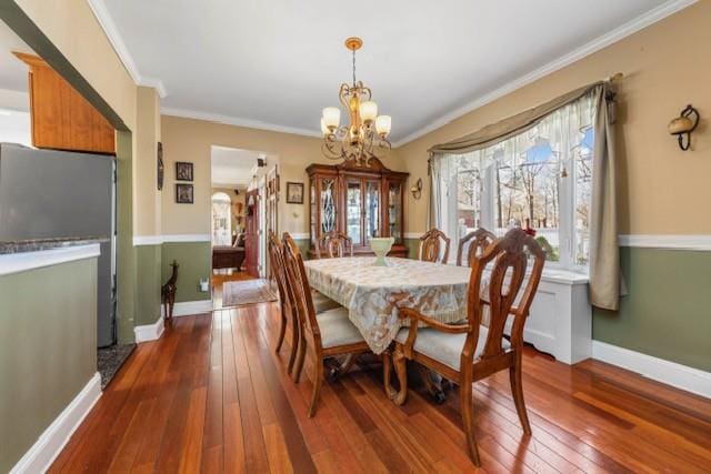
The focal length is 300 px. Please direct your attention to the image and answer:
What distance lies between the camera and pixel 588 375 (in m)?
2.09

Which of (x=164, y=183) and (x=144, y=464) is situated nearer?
(x=144, y=464)

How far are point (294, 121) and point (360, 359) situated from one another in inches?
122

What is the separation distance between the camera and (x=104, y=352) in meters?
2.48

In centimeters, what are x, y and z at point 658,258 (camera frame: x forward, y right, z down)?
(206, 209, 15)

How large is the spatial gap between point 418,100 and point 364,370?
2.90 metres

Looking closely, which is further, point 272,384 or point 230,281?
point 230,281

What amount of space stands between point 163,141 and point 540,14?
3.91 m

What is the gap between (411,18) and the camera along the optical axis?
208 centimetres

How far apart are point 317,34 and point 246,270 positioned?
20.7ft

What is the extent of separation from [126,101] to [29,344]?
2209 mm

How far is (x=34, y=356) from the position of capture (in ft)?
4.16

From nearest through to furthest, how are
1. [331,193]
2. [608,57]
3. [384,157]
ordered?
[608,57]
[331,193]
[384,157]

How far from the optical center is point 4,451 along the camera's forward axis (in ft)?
3.51

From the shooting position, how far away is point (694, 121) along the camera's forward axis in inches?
73.7

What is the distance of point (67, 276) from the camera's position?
151 centimetres

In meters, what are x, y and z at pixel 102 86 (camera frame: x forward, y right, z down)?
(2.09, -1.77, -1.06)

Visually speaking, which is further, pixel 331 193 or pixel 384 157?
pixel 384 157

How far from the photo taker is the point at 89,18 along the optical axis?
1.88 meters

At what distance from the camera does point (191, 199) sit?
3686 mm

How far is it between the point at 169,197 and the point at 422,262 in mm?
3056

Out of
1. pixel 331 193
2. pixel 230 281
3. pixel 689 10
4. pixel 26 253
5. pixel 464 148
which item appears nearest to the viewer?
pixel 26 253

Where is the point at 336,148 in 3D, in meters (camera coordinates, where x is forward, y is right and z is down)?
(4.73, -0.31, -1.41)
